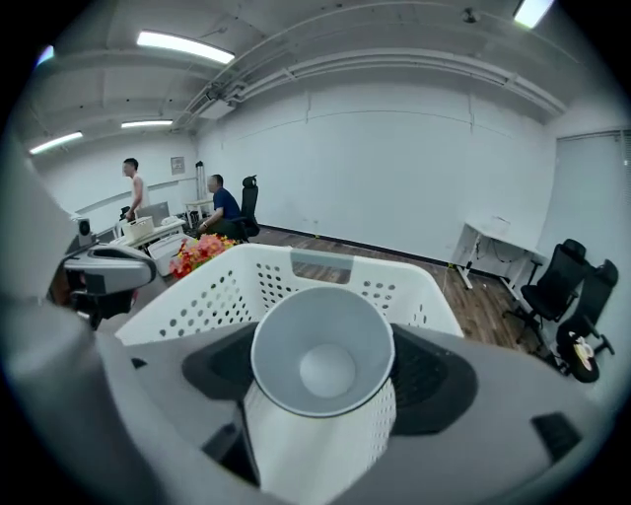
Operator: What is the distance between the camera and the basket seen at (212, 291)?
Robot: approximately 16 centimeters
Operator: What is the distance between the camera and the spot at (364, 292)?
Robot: approximately 18 centimeters
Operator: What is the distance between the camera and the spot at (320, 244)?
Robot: approximately 258 centimeters
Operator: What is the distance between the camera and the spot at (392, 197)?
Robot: approximately 195 centimeters
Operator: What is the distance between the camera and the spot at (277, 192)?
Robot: approximately 278 centimeters
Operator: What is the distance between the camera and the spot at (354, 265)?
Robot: approximately 17 centimeters
